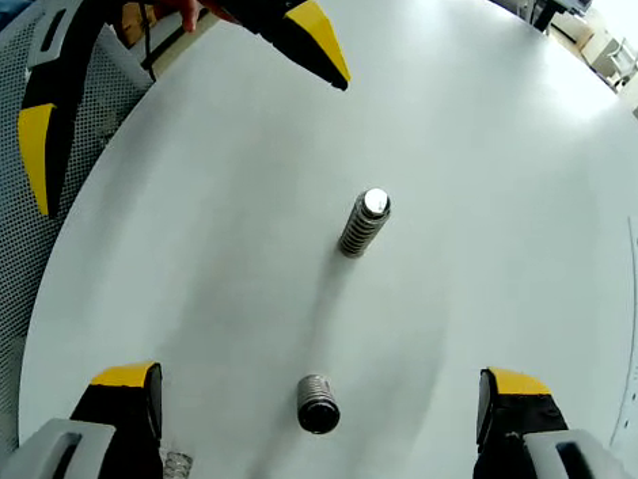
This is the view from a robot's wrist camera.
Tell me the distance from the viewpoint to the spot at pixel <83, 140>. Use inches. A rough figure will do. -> About 7 inches.
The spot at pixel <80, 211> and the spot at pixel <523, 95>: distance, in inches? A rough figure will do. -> About 18 inches.
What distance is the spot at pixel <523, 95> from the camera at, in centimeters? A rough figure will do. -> About 24 centimeters.
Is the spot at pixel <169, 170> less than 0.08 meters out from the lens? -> No.
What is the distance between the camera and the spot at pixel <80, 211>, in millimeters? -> About 162 millimeters.
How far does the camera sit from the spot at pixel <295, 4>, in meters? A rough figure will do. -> About 0.10 meters.
